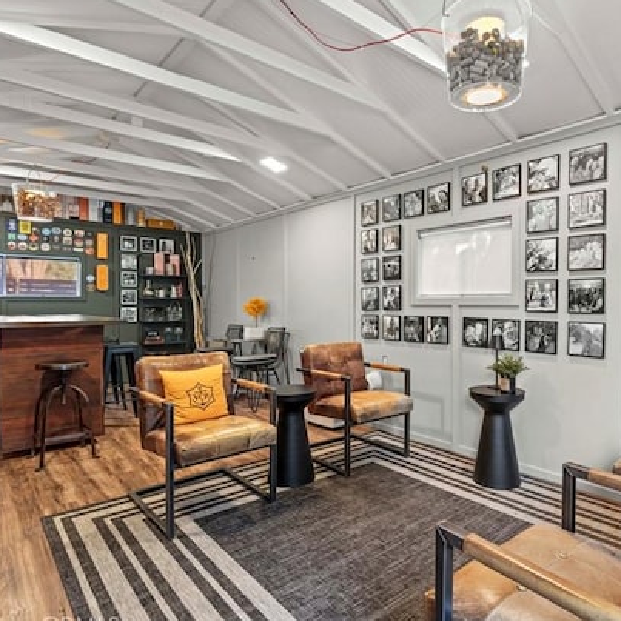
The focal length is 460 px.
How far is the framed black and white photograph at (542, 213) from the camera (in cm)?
345.3
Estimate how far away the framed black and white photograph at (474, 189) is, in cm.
387.3
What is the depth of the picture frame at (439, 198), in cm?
414.3
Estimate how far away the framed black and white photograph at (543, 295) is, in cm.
346.2
